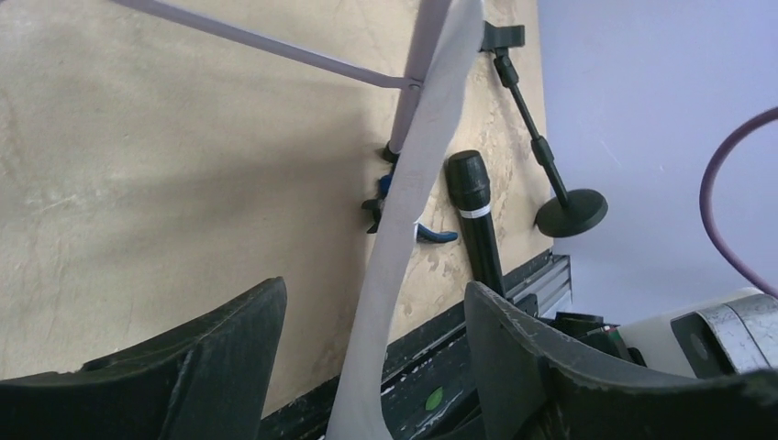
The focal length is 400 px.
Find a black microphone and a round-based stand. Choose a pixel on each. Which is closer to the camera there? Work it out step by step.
Black microphone: pixel (468, 190), depth ≈ 43.4 cm
Round-based stand: pixel (568, 220), depth ≈ 61.3 cm
Depths: 43.4 < 61.3
Answer: black microphone
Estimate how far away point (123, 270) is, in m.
0.21
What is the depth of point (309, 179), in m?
0.31
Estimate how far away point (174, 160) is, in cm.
23.3
